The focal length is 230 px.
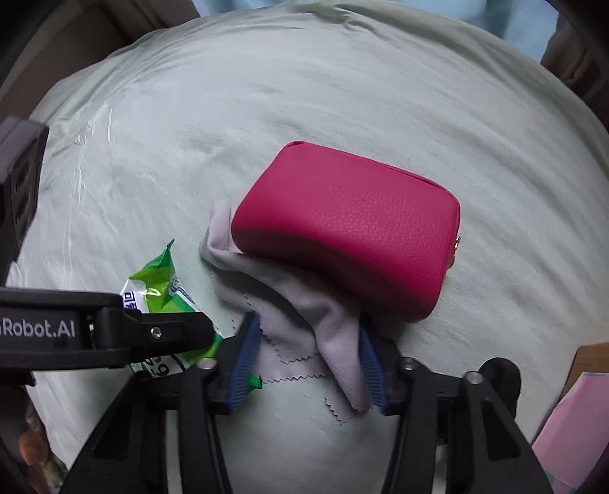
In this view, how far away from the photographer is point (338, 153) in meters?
0.10

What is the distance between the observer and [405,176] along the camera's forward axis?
0.09 metres

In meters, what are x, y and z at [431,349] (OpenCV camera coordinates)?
(0.066, 0.046, 0.100)

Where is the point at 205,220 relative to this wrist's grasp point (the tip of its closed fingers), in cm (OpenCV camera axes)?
(-6.3, -6.1, 1.0)

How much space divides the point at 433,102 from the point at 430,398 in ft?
0.68

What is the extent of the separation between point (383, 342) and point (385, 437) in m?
0.06

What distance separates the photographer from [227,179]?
0.14 metres

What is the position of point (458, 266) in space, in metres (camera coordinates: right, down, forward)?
(0.085, 0.004, 0.108)

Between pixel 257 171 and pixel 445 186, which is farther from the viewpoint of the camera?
pixel 257 171

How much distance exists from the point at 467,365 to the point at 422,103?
0.19m

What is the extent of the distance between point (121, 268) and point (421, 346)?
0.682 ft

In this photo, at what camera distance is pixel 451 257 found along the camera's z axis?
78 millimetres

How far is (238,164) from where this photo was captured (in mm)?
147

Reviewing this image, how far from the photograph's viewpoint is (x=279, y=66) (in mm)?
179

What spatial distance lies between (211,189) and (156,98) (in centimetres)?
22.2

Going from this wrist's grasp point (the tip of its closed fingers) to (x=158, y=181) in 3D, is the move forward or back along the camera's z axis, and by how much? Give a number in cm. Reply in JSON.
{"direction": "forward", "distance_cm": 2.8}

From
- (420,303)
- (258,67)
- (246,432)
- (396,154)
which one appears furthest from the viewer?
(258,67)

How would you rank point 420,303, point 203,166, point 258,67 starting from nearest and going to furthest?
point 420,303 → point 203,166 → point 258,67

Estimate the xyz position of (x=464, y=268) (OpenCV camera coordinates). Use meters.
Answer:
(0.089, 0.005, 0.107)

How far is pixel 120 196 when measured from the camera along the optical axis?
6.44 inches

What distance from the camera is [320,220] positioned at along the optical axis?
0.09 metres

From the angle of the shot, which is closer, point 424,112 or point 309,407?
point 309,407

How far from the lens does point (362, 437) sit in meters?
0.09

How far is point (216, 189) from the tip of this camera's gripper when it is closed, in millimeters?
103

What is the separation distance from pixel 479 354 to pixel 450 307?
0.04 metres

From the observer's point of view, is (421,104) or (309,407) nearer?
(309,407)

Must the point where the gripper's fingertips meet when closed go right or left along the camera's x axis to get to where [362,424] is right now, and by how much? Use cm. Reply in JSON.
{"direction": "right", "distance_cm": 2.9}
